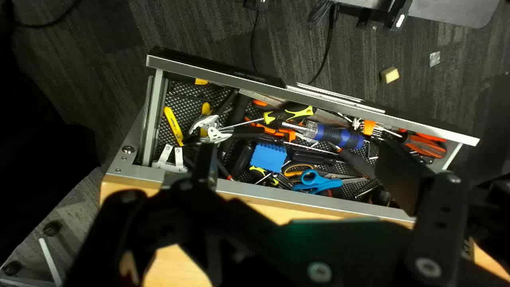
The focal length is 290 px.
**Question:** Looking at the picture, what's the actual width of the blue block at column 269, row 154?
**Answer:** 2.5 inches.

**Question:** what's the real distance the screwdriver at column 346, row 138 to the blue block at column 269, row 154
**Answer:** 6.0 inches.

